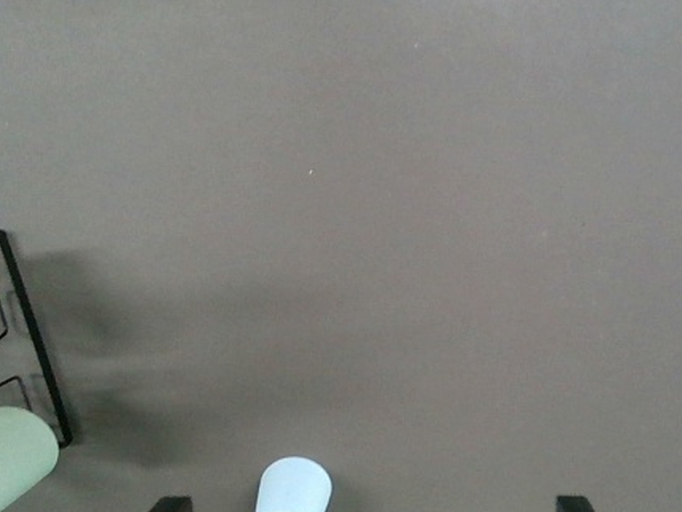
how far apart the point at (504,498) and the blue cup at pixel (290,508)
(Unit: centimetres) Answer in JSON.
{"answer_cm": 24}

Is the distance from the camera to the point at (507,431) smaller than the distance from the camera to the point at (646,124)? Answer in JSON.
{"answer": false}

Estimate the distance between the camera and the blue cup at pixel (290,508). (Unit: centimetres) Answer in JSON.
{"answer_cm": 57}

Depth estimate for the point at (97,8), please. (Unit: centimetres) Answer in JSON.
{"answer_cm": 54}

How far is the point at (369,177) from the point at (97,8)? (Unit: centimetres) Answer in JSON.
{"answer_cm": 26}

how far away is the point at (504,498) from the camera in this shot
(Unit: centimetres) Answer in JSON.
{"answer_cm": 64}

Please report the distance between the lens and the point at (342,407). (Unit: centimetres) Answer in JSON.
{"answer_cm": 62}

please estimate depth for the point at (369,177)
(Unit: centimetres) Answer in JSON.
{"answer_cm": 56}

